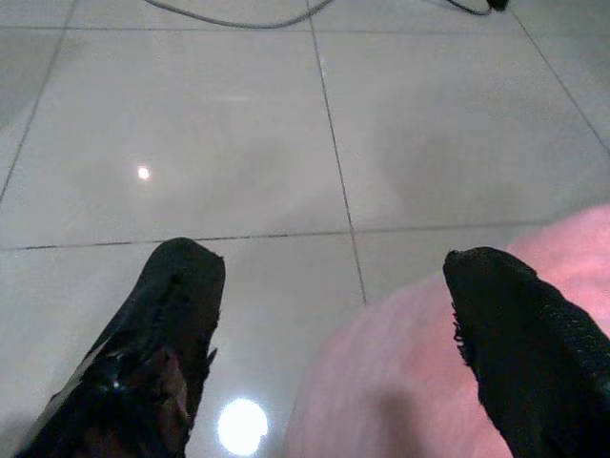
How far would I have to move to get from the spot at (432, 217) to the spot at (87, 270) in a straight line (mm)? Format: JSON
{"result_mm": 563}
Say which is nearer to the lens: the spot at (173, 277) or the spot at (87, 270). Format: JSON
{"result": "spot at (173, 277)"}
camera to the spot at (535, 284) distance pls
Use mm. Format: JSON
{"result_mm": 79}
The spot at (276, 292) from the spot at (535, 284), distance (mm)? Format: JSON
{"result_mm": 521}
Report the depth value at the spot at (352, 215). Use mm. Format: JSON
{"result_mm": 670}
